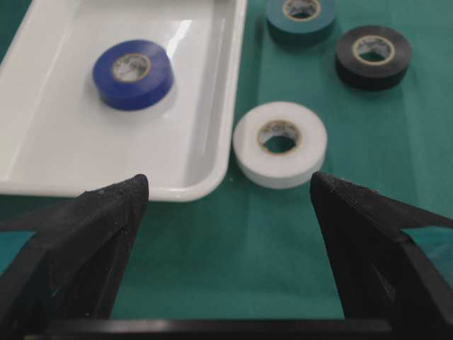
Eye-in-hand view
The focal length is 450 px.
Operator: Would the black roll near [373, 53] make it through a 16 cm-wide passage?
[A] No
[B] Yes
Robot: [B]
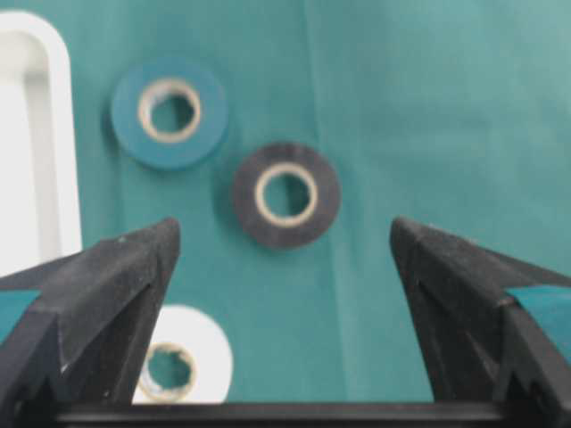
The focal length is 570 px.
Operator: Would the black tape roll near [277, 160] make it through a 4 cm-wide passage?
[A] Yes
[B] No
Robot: [B]
